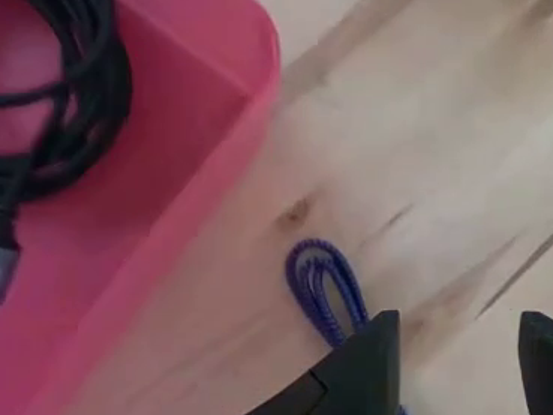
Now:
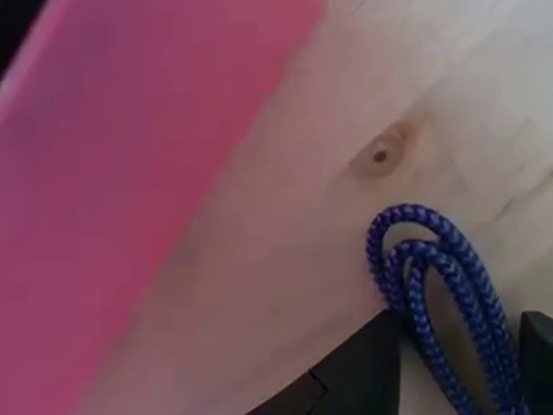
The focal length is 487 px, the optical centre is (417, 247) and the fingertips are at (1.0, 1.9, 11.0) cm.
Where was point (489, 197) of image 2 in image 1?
[351, 240]
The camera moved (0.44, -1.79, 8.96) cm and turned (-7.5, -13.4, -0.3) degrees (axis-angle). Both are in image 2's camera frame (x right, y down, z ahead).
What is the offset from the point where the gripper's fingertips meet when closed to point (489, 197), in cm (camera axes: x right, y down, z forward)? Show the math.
Match in image 1: (351, 240)
Lens distortion: small
With the camera's turn undone = (351, 240) rotated by (7.5, 13.4, 0.3) degrees = (466, 176)
Disparity in x = 466 − 489 = -23 px
Pixels from centre = 466 − 417 = 49 px
Depth = (focal length × move right − pixels from centre × move ahead) / disparity = (487 × 0.44 − 49 × 8.96) / (-23) = (214.28 − 439.04) / (-23) = -224.76 / (-23) = 9.8 cm
Right of the camera = (x − centre x) × depth / focal length = (489 − 417) × 9.8 / 487 = 1.4 cm
Down from the camera = (y − centre y) × depth / focal length = (197 − 247) × 9.8 / 487 = -1.0 cm
Offset = (right, down, depth) − fingertips = (1.4, -1.0, 9.8) − (1.0, 1.9, 11.0) = (0.4, -2.9, -1.2) cm
Between the fingers? no
